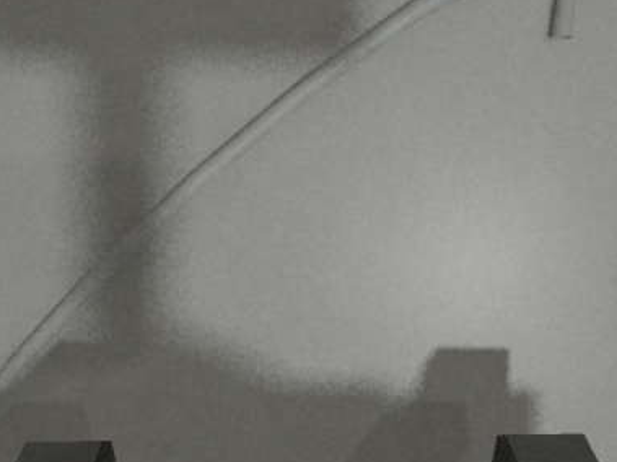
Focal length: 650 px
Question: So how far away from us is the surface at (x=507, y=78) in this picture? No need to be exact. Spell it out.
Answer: Twelve centimetres.

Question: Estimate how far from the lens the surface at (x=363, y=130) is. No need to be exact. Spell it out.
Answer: Thirteen centimetres.

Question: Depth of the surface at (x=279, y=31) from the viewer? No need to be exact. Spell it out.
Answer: Twelve centimetres.

